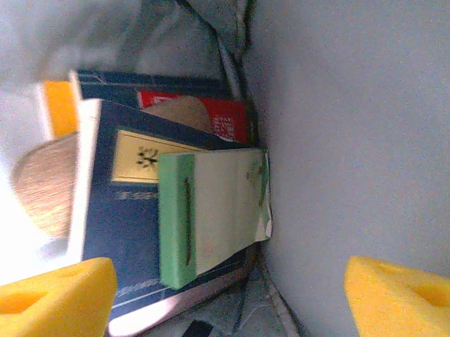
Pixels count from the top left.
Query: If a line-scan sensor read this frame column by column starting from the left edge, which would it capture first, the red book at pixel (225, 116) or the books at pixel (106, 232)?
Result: The books.
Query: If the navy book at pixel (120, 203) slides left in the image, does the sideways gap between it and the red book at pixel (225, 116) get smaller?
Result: No.
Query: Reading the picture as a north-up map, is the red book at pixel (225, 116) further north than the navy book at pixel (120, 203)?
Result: Yes.
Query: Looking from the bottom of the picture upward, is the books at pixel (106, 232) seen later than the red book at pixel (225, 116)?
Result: No.
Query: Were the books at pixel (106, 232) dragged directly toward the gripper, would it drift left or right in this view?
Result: Right.
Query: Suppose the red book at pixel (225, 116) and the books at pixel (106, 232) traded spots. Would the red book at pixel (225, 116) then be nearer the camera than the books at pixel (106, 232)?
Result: Yes.
